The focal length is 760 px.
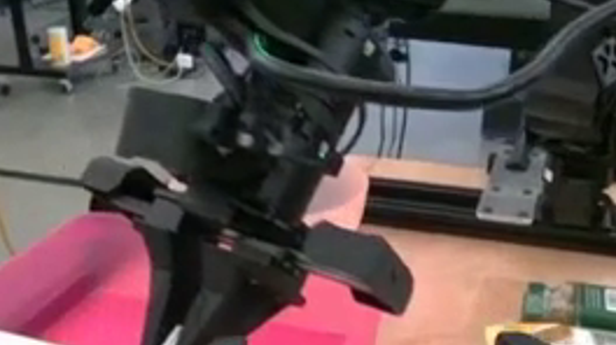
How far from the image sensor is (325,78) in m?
0.343

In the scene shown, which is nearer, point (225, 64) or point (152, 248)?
point (225, 64)

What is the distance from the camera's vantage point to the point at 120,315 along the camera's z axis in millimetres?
572

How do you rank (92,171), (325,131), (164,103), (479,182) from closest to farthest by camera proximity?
(164,103)
(325,131)
(92,171)
(479,182)

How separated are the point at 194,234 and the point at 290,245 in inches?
2.07

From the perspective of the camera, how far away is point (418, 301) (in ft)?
1.934

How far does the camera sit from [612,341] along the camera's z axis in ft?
1.498

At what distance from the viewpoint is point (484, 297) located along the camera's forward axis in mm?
592

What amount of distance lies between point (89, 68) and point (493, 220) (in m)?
4.018

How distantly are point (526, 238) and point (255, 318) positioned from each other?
0.384 m

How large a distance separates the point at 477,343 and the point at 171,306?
0.260 m

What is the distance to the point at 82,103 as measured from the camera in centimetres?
403.0

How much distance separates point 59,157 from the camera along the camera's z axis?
3288mm

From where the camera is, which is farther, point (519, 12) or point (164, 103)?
point (519, 12)

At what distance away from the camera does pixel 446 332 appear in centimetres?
55.0

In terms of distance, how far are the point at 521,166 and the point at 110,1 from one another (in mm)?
4070

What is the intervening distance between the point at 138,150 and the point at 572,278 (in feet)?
1.386

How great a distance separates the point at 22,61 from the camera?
424.6cm

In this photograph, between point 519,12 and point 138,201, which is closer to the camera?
point 138,201

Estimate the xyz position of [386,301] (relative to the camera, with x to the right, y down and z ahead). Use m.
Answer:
(0.033, 0.056, 0.324)

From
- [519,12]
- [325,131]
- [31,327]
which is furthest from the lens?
[519,12]

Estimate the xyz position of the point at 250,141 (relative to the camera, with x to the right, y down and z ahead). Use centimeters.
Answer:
(-2.5, -1.3, 32.5)

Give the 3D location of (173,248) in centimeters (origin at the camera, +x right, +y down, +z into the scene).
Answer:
(-6.4, 3.7, 36.0)
